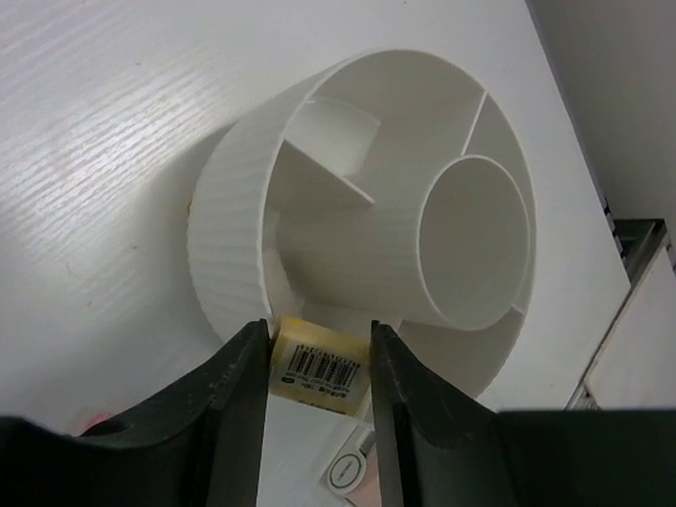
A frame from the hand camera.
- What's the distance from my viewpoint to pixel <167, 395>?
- 9.1cm.
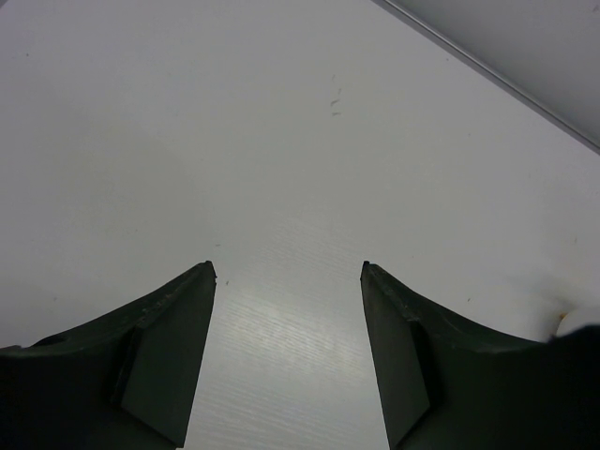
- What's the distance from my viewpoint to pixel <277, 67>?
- 45.0cm.
